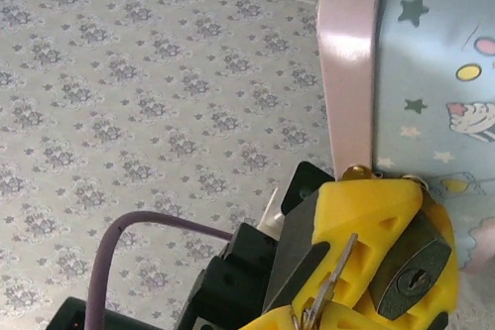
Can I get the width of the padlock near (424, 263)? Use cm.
1.8
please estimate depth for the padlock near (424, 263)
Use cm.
12.0
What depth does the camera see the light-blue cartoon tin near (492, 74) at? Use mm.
95
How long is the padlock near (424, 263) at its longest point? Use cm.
3.4
